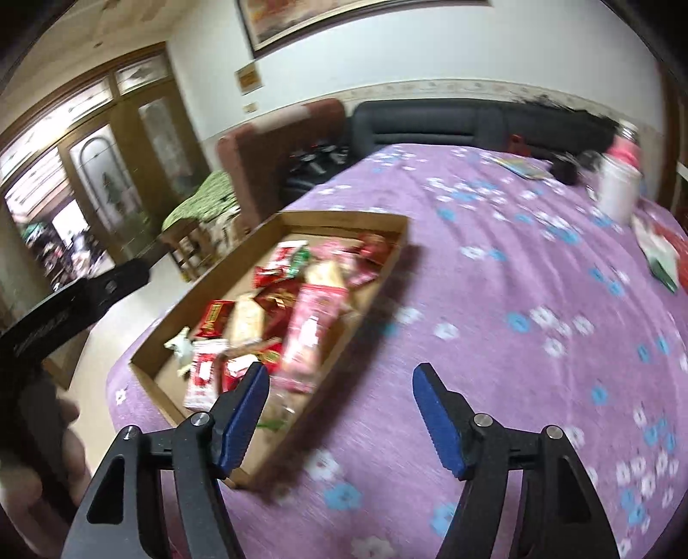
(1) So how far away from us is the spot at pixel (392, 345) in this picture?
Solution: Roughly 21.8 cm.
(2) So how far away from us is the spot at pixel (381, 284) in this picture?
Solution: Roughly 22.5 cm.
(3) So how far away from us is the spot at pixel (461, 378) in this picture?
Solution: Roughly 18.0 cm.
